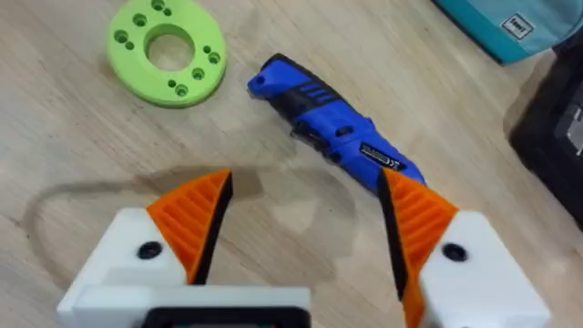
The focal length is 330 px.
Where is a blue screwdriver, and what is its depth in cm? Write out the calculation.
Location: (332, 137)
Edge pixels: (320, 153), (355, 110)
Apparent size = sqrt((355 - 320)^2 + (153 - 110)^2) = 55 px
True size: about 4.9 cm
Distance from the camera = focal length * true size / apparent size = 330 * 4.9 / 55 = 29.4 cm
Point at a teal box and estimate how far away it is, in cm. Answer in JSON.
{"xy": [510, 26], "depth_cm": 36.6}
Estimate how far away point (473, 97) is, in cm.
39.2
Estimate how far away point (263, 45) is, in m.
0.308
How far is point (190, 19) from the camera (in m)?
0.267
